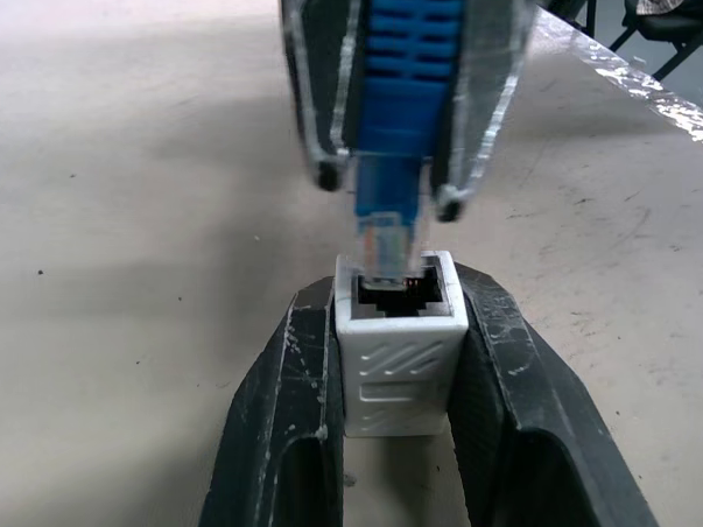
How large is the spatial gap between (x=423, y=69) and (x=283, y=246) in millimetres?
72

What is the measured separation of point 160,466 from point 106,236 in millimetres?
68

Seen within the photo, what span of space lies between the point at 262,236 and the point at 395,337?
6.3 centimetres

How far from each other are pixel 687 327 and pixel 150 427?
0.394 feet

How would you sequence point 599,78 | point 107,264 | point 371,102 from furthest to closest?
point 599,78 → point 107,264 → point 371,102

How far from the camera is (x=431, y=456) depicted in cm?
8.9

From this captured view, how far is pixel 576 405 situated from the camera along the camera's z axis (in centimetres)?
6.2

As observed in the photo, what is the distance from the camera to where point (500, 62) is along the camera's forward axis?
5.6cm

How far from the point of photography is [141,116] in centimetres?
16.8

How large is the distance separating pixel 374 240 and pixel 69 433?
0.225ft

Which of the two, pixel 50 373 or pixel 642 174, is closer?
pixel 50 373

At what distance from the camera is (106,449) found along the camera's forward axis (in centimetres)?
8.4

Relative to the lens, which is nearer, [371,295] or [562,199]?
[371,295]

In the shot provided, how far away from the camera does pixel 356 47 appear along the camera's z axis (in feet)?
0.186

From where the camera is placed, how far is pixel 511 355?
2.61 inches

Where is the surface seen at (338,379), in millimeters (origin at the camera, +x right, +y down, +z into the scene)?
(-2, 18, 71)

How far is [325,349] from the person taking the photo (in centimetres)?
6.8

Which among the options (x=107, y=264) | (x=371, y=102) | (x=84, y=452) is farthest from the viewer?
(x=107, y=264)

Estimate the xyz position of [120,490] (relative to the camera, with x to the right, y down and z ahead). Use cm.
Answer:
(-4.0, 4.0, 7.9)

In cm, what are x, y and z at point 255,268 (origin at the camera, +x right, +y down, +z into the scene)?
(-2.4, 0.1, 11.6)

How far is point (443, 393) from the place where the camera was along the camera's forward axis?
80 millimetres
